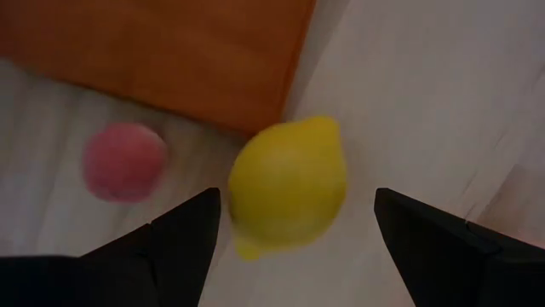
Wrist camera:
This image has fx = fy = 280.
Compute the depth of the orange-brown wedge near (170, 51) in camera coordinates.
4.1 in
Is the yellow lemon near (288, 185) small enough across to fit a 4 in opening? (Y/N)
Y
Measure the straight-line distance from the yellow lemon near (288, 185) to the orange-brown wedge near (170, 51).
2.7 in
